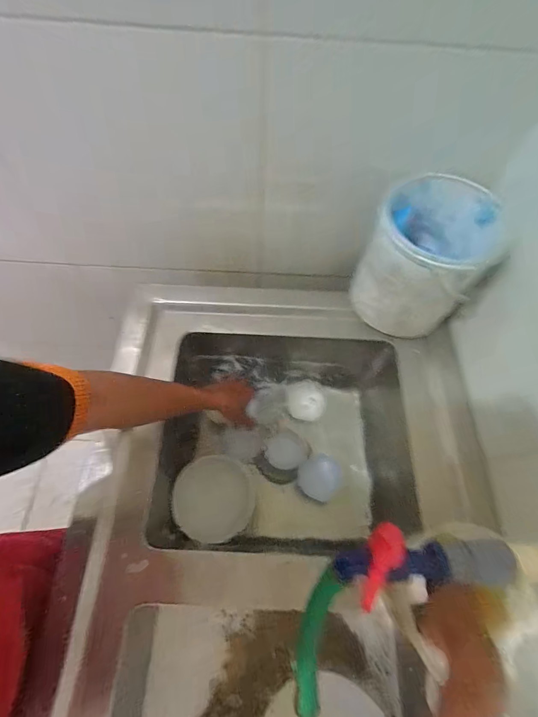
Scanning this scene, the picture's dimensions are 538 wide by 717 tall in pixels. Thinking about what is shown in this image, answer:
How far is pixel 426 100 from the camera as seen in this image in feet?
1.31

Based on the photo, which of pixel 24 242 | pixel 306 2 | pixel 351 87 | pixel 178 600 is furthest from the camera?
pixel 24 242

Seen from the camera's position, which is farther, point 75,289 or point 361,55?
point 75,289

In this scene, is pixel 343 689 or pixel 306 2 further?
pixel 343 689

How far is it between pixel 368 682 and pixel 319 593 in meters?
0.43

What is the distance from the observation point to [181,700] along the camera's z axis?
1.700ft

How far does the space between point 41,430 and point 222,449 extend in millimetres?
371

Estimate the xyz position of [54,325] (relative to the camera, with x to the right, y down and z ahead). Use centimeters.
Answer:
(-55.7, -8.6, 84.6)

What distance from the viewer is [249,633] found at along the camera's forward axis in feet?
1.83

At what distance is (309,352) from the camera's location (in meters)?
0.69

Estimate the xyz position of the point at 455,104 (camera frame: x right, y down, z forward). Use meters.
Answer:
(0.236, -0.323, 0.414)

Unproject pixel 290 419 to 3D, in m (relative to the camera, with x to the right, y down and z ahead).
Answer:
(0.046, 0.134, 0.715)

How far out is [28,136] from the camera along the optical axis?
52.4 centimetres

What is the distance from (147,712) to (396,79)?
0.93 meters

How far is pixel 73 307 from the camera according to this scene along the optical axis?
812 mm

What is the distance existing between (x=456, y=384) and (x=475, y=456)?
0.404 feet

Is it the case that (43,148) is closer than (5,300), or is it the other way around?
(43,148)

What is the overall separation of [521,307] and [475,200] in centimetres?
18.6

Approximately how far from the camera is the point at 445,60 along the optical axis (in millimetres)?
354

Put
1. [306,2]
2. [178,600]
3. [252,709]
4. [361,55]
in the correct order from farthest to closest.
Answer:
1. [252,709]
2. [178,600]
3. [361,55]
4. [306,2]

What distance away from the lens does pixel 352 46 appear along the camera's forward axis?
0.29 m

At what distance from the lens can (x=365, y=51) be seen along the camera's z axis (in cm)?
30.5

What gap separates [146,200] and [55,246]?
10.81 inches
